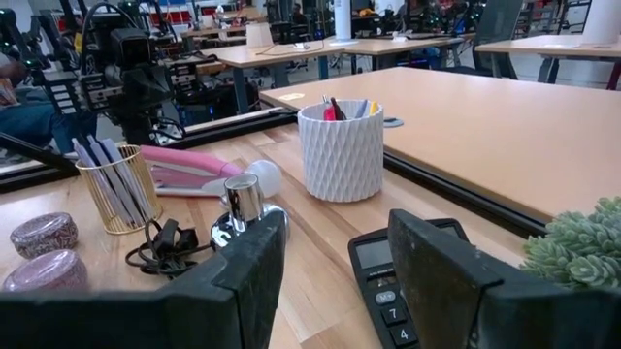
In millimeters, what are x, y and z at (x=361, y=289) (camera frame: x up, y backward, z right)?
(-99, -264, 42)

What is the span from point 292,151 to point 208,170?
20.4 centimetres

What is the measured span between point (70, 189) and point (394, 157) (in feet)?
1.933

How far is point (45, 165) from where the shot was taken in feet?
2.074

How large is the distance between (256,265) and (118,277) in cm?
35.5

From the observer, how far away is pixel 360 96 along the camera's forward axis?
1.027 metres

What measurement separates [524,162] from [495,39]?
2.571 metres

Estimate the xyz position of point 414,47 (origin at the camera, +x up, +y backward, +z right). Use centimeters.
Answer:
(101.1, -253.6, 83.4)

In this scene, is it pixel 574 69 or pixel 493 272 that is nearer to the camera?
pixel 493 272

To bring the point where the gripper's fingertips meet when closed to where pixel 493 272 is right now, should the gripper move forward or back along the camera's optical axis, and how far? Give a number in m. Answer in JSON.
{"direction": "back", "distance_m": 0.047}

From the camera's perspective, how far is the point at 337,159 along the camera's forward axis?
403 millimetres

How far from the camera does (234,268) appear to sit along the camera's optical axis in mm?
66

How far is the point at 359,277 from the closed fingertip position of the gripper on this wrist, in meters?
0.181

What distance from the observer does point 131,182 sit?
415mm

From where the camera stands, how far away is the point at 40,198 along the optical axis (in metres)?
0.543

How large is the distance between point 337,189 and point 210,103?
2.581m

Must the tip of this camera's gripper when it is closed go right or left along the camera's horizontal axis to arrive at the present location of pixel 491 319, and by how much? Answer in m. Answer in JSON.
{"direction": "right", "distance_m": 0.023}

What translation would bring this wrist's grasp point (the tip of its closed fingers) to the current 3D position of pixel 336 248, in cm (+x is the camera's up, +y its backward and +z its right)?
(-6.8, -24.5, 1.7)

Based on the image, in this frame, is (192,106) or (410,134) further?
(192,106)

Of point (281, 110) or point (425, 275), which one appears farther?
point (281, 110)

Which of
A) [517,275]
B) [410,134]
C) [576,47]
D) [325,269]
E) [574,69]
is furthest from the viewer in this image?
[574,69]

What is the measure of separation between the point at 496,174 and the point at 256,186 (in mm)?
368

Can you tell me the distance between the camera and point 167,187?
50.1 cm

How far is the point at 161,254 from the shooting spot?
0.351 meters

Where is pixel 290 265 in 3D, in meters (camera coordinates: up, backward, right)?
(-0.099, -0.335, -0.023)

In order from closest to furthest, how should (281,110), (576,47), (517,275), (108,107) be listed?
(517,275) → (108,107) → (281,110) → (576,47)

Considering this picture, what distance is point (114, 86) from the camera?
1.629 ft
